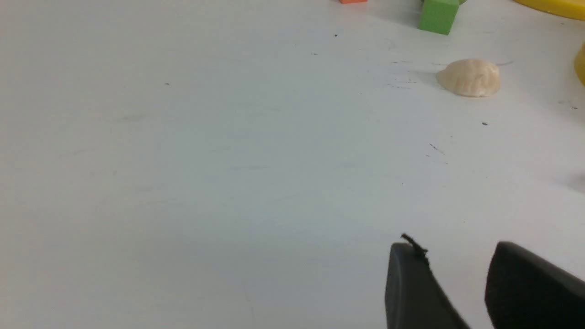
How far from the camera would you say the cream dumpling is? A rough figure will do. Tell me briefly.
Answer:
Approximately 373 mm.
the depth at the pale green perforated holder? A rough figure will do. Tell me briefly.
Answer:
I can't spot any pale green perforated holder.
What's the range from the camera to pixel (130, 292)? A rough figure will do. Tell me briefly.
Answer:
Approximately 210 mm.
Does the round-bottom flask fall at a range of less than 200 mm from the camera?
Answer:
This photo doesn't show any round-bottom flask.
